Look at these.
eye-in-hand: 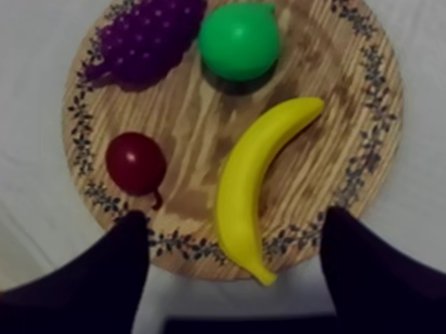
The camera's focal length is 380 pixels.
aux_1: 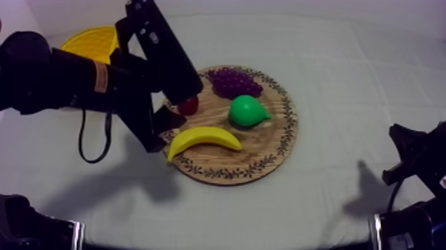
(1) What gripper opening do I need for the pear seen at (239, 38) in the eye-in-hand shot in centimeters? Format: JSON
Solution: {"answer_cm": 6.9}
